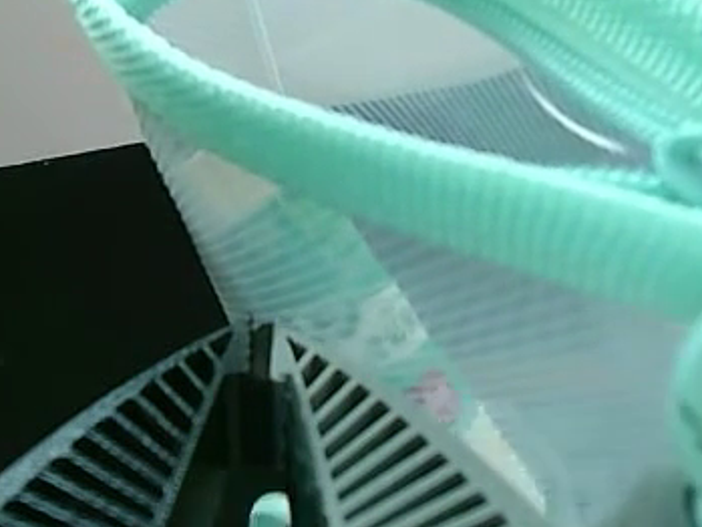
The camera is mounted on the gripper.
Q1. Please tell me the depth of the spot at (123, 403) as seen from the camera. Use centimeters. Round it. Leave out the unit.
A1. 11

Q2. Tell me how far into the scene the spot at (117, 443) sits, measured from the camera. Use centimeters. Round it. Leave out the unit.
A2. 11

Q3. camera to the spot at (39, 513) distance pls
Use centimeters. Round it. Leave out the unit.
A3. 9

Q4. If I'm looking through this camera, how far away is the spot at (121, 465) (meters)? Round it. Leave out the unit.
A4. 0.10

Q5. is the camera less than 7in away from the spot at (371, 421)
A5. yes

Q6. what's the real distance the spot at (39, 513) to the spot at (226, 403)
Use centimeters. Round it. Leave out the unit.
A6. 3

